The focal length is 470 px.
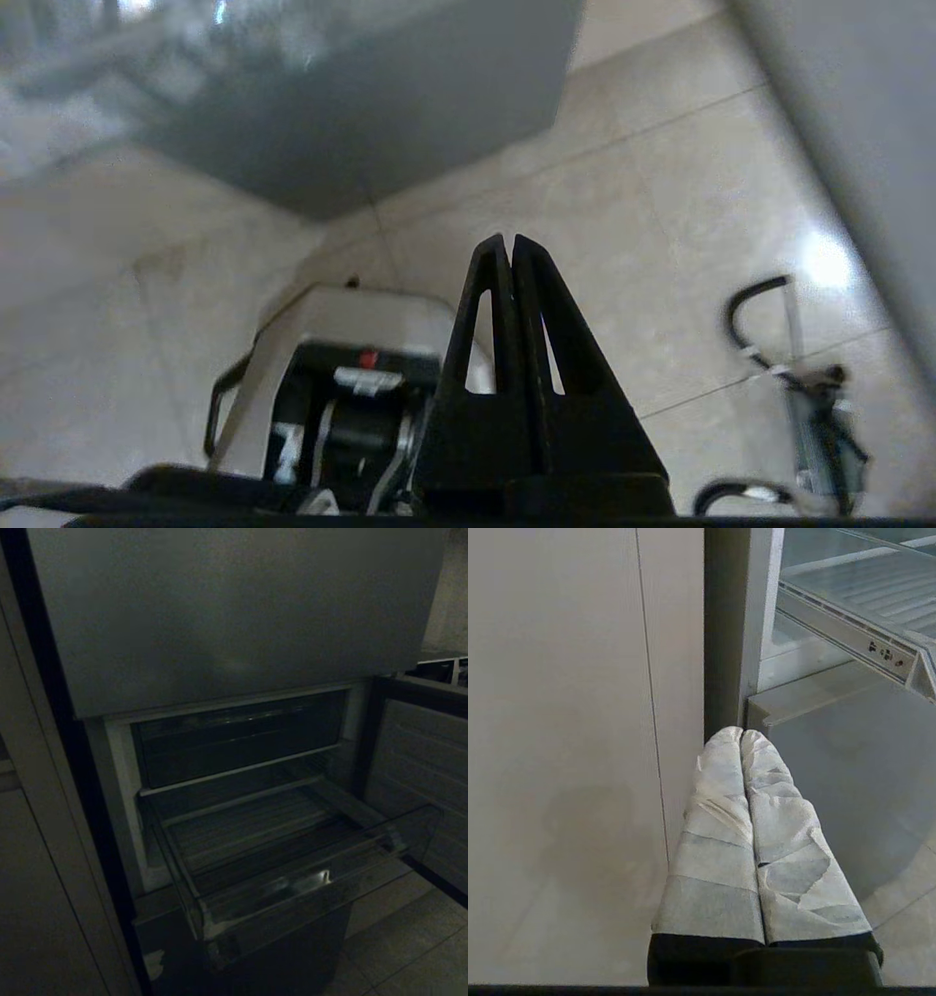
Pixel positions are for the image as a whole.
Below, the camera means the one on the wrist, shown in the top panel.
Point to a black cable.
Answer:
[733, 313]

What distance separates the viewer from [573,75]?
41.59 inches

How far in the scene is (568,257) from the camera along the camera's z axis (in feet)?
3.47
